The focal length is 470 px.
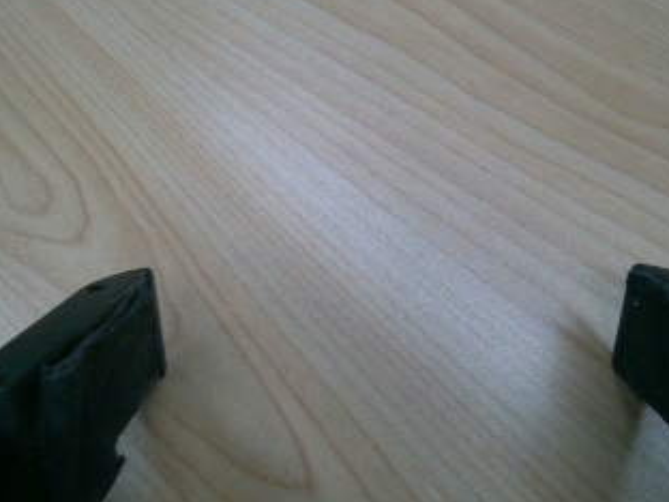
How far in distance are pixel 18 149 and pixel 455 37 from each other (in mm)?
126

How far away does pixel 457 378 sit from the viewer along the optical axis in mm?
93

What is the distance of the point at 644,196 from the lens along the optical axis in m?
0.112

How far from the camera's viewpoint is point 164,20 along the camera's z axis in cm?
14.4

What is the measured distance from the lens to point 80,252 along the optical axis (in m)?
0.108

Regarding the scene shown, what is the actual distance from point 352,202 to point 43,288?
7.2cm

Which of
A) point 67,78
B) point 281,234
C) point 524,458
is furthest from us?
point 67,78

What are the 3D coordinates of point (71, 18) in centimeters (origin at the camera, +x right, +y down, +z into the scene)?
(-8.2, -7.3, 14.6)

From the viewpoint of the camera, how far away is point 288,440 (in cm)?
8.8

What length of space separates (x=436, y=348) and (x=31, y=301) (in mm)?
88

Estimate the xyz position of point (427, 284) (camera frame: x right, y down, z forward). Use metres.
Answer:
(0.021, 0.007, 0.103)

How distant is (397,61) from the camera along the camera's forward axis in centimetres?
13.5

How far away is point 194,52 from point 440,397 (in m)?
0.117

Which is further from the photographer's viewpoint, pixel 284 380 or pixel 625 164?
pixel 625 164

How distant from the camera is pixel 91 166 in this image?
0.392 ft

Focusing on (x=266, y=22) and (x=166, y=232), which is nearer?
(x=166, y=232)

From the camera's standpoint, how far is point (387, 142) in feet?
0.396

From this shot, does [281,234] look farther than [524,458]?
Yes

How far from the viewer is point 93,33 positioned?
14.2 cm

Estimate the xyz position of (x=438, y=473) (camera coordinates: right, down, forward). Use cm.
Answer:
(1.9, 4.1, 8.5)

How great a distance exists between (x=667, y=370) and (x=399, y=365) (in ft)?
0.149

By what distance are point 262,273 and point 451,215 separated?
4.6 cm

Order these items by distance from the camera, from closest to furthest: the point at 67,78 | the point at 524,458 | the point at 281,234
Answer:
the point at 524,458, the point at 281,234, the point at 67,78
